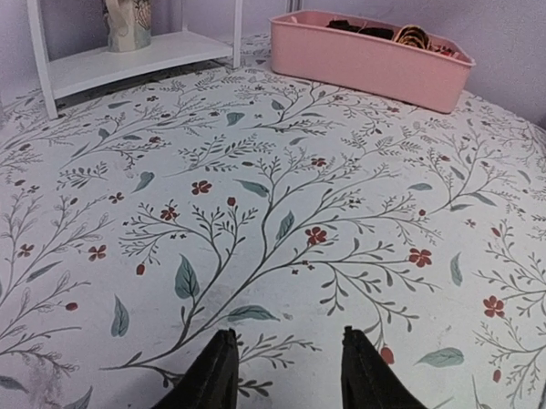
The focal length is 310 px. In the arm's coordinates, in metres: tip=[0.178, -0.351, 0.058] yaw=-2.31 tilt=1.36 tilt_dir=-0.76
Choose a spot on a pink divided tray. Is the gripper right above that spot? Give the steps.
Pink divided tray: pixel (311, 51)
Going straight down, the gripper lands at: (278, 385)
Offset right in the picture ≈ 0.030 m
Offset up in the picture ≈ 0.401 m
Picture right, in the arm's axes = (cos(yaw), sin(yaw)) = (cos(-2.31), sin(-2.31)) = (-0.674, -0.739)
Picture up, in the arm's axes = (-sin(yaw), cos(yaw)) = (0.739, -0.674)
Move = offset right * picture right + offset up * picture up = 0.030 * (-0.674, -0.739) + 0.401 * (0.739, -0.674) = (0.276, -0.292) m
Goal = tip + move = (0.178, -0.351) + (0.276, -0.292) = (0.454, -0.643) m
Length of the move = sqrt(0.276^2 + (-0.292)^2) = 0.402 m
Lined up (within 0.02 m)? 0.402 >= 0.02, so no
